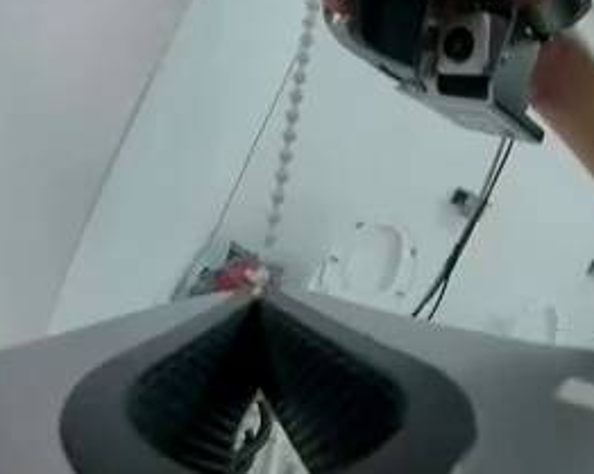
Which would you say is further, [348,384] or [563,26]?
[563,26]

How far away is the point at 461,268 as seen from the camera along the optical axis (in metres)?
1.861

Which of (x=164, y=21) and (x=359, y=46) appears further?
(x=164, y=21)

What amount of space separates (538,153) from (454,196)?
1.989ft

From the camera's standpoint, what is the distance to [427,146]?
170.4 centimetres

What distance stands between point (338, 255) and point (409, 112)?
810 mm

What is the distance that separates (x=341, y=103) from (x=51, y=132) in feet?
5.216

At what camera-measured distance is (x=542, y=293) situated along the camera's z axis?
1929 mm

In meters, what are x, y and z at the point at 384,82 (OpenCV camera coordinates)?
(0.465, -0.761, 1.608)

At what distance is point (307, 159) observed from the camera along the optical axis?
5.503ft

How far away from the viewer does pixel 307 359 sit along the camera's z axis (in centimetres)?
9.3

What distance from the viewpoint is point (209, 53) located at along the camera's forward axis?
0.253m

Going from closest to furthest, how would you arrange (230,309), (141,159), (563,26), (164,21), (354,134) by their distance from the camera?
(230,309), (563,26), (164,21), (141,159), (354,134)

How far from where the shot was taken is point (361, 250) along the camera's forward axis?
1.576 meters

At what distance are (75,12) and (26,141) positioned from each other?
0.107 metres

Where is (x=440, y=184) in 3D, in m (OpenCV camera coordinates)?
(0.759, -0.244, 1.757)

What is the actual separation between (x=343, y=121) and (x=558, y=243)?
151.8 centimetres

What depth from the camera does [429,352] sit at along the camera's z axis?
78mm

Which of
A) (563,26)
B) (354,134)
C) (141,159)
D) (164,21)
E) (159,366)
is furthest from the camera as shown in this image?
(354,134)

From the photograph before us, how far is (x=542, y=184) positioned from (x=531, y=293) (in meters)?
0.632

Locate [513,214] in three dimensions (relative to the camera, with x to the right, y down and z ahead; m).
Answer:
(1.221, -0.067, 1.834)

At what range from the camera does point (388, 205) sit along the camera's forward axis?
5.785 feet

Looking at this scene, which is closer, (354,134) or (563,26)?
(563,26)
